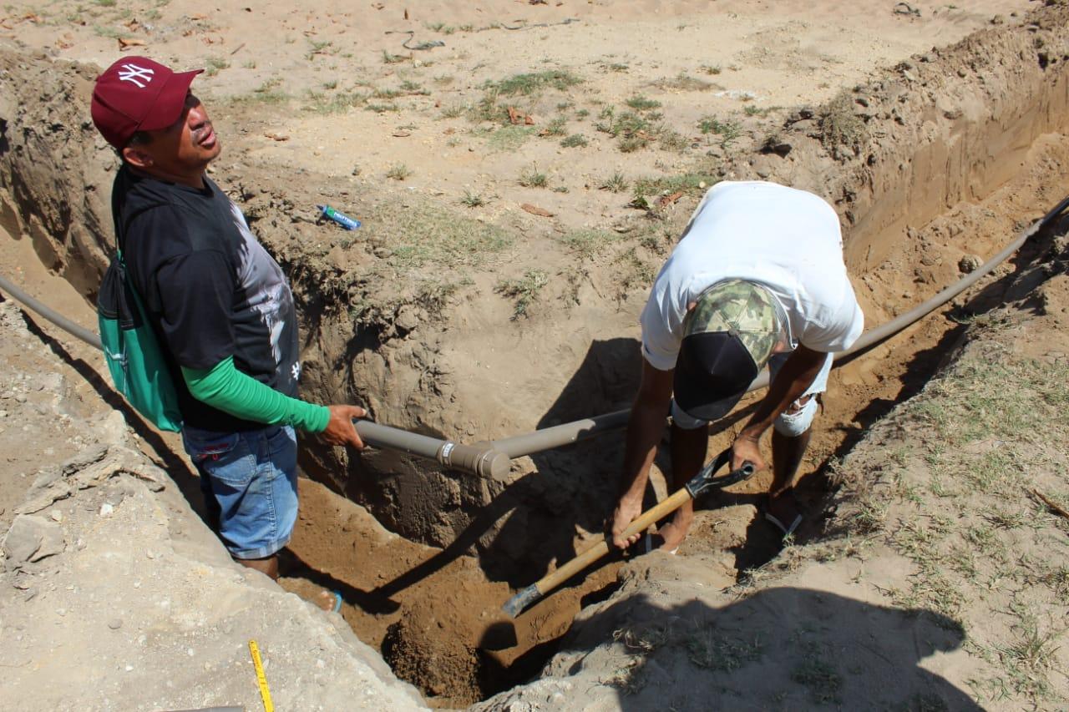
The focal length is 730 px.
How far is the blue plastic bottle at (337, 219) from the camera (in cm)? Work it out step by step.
Endpoints: (318, 207), (359, 227)
Actual span ≈ 26.6 cm
Span in pixels = sqrt((359 - 318)^2 + (227 - 207)^2) = 46 px
Distance from the camera = focal length * actual span / span in pixels = 730 * 26.6 / 46 = 422.1 cm
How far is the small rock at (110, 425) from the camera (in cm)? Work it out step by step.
Endpoints: (112, 410), (112, 445)
Actual span ≈ 14.8 cm
Span in pixels = 445 - 410 = 35 px
Distance from the camera = focal length * actual span / span in pixels = 730 * 14.8 / 35 = 308.7 cm
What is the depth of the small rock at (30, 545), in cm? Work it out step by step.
Endpoints: (3, 542), (65, 542)
Actual span ≈ 21.2 cm
Span in pixels = 65 - 3 = 62 px
Distance from the camera = focal length * actual span / span in pixels = 730 * 21.2 / 62 = 249.6 cm
